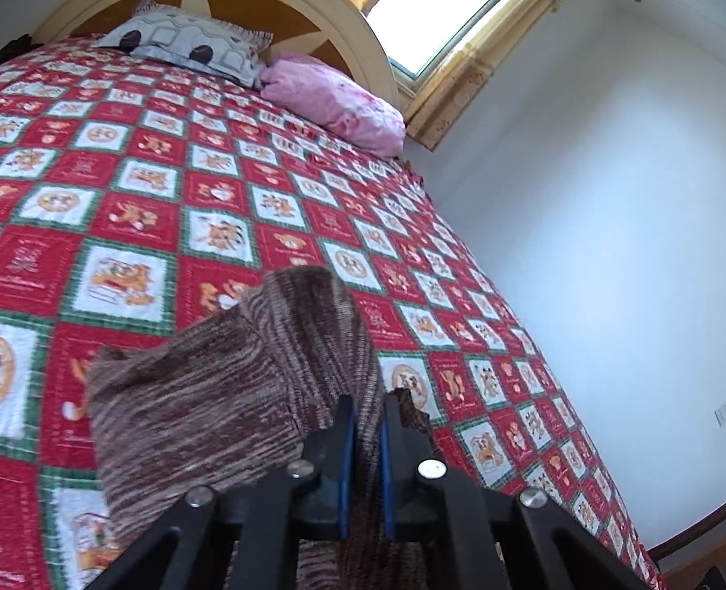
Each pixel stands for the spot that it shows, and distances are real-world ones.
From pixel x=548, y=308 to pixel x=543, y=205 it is 0.57 metres.
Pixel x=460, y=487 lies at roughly 0.06 metres from the camera.
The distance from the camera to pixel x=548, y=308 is 1.44 metres.
